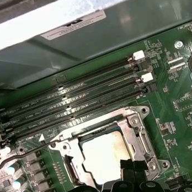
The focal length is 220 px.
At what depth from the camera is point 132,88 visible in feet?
0.664

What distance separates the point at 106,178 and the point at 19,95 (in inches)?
4.52

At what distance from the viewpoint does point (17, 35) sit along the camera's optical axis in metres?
0.063

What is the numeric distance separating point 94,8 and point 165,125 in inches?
6.60

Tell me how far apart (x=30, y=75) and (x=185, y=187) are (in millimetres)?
158

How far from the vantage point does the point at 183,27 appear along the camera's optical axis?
193 mm

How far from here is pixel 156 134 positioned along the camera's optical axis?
0.205m

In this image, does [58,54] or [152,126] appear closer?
[58,54]

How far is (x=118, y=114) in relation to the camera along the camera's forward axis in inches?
8.13

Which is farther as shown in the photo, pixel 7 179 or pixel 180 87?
pixel 7 179

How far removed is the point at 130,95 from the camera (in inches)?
8.01

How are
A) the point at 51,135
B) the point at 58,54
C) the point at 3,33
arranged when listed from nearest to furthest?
the point at 3,33
the point at 58,54
the point at 51,135

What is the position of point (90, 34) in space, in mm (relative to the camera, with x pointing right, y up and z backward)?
(-3, 36, -126)

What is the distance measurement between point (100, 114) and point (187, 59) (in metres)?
0.097

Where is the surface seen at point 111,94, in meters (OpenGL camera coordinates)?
(0.015, 0.001, -0.206)

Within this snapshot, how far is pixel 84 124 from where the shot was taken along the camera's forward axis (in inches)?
8.36

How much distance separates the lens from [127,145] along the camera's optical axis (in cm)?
20.2
